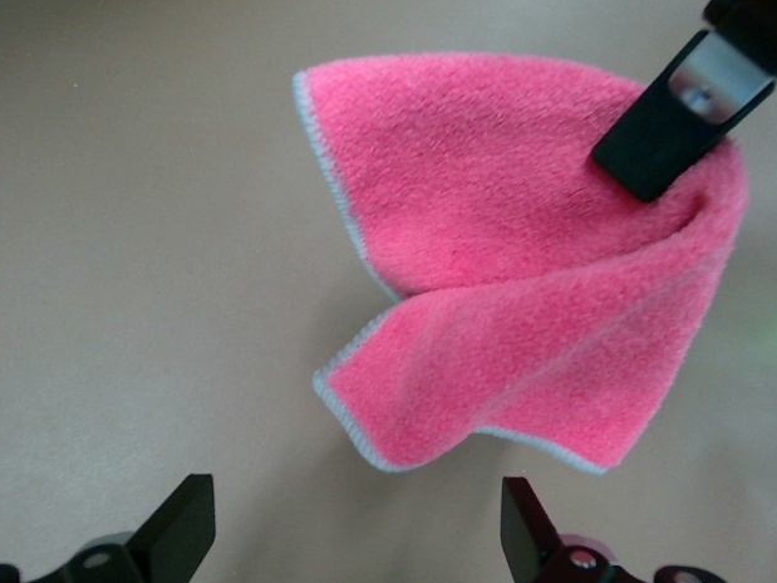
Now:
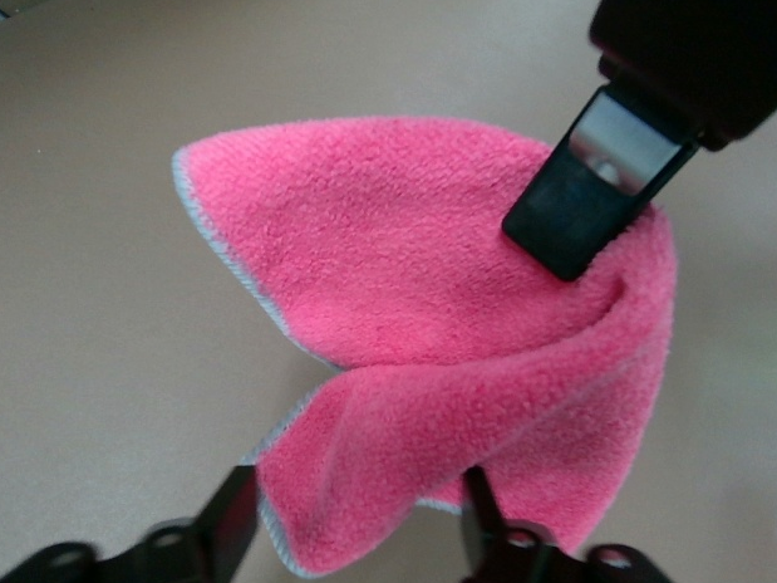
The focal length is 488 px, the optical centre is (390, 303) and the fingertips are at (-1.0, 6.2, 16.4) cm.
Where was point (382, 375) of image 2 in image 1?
[460, 293]
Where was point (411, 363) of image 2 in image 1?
[481, 284]
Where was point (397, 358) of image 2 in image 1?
[467, 281]
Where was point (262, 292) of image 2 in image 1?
[352, 213]
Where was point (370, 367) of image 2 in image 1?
[443, 289]
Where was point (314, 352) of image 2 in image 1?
[384, 277]
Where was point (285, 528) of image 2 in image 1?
[365, 428]
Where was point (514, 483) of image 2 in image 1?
[573, 403]
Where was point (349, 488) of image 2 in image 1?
[441, 382]
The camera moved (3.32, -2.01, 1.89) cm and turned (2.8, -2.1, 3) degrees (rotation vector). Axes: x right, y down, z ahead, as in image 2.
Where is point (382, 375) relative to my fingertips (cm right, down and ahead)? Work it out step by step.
In image 1: (460, 293)
Lens distortion: small
Without the rotation = (460, 293) rotated by (-2.8, 2.1, -3) degrees = (478, 313)
Parallax in x = 478 − 382 = 96 px
Pixels from centre = 478 − 390 = 88 px
Depth = (focal length × move right − pixels from centre × move ahead) / parallax = (488 × 3.32 − 88 × 1.89) / 96 = (1620.16 − 166.32) / 96 = 1453.84 / 96 = 15.1 cm
Right of the camera = (x − centre x) × depth / focal length = (382 − 390) × 15.1 / 488 = -0.2 cm
Down from the camera = (y − centre y) × depth / focal length = (375 − 303) × 15.1 / 488 = 2.2 cm
From the fingertips = (right, down, depth) − fingertips = (-0.2, 2.2, 15.1) − (-1.0, 6.2, 16.4) = (0.8, -4.0, -1.3) cm
Between the fingers? no
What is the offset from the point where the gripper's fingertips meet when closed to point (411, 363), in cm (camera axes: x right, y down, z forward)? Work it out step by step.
In image 1: (481, 284)
Lens distortion: small
Without the rotation = (481, 284) rotated by (-2.8, 2.1, -3) degrees = (499, 303)
Parallax in x = 499 − 411 = 88 px
Pixels from centre = 499 − 390 = 109 px
Depth = (focal length × move right − pixels from centre × move ahead) / parallax = (488 × 3.32 − 109 × 1.89) / 88 = (1620.16 − 206.01) / 88 = 1414.15 / 88 = 16.1 cm
Right of the camera = (x − centre x) × depth / focal length = (411 − 390) × 16.1 / 488 = 0.7 cm
Down from the camera = (y − centre y) × depth / focal length = (363 − 303) × 16.1 / 488 = 2.0 cm
From the fingertips = (right, down, depth) − fingertips = (0.7, 2.0, 16.1) − (-1.0, 6.2, 16.4) = (1.7, -4.2, -0.3) cm
Between the fingers? no
